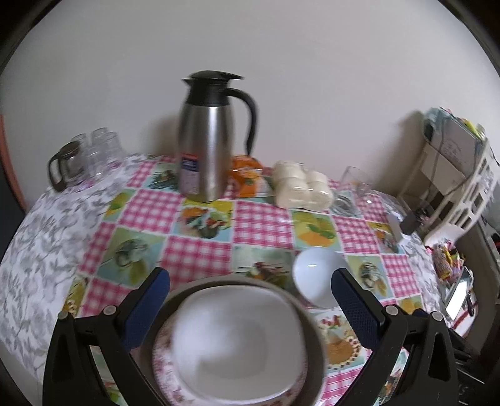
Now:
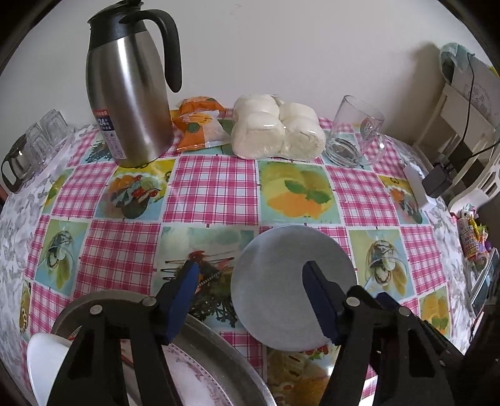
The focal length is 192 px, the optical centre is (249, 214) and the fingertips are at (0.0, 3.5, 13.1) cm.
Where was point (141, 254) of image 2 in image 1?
[218, 262]
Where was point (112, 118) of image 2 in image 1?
[199, 162]
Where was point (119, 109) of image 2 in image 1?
[203, 157]
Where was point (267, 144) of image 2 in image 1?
[298, 199]
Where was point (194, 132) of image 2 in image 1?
[249, 185]
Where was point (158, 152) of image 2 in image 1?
[219, 194]
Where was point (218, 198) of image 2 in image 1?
[268, 231]
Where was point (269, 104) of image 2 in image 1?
[299, 171]
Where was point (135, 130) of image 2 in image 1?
[209, 175]
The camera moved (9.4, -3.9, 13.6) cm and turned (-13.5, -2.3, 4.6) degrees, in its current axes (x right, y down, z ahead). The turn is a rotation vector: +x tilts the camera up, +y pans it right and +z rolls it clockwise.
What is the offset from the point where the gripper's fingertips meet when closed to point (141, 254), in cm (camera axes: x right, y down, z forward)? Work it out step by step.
In image 1: (218, 262)
Lens distortion: too large to triangulate
Depth by eye: about 20.0 cm
Right of the camera: about -12.9 cm
Down from the camera: about 4.8 cm
From the fingertips = (right, down, depth) - fingertips = (-12.9, 4.8, 20.0) - (0.0, 3.5, 13.1) = (-12.9, 1.3, 6.9) cm
Is that point where the fingertips would close? no
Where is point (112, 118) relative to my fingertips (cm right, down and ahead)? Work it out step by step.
In image 1: (199, 162)
Lens distortion: too large to triangulate
Depth by eye: about 19.0 cm
Right of the camera: about -18.8 cm
Down from the camera: about -13.3 cm
From the fingertips = (right, down, depth) - fingertips = (-18.8, -13.3, 19.0) - (0.0, 3.5, 13.1) = (-18.8, -16.8, 5.9) cm
Is that point where the fingertips would close? no
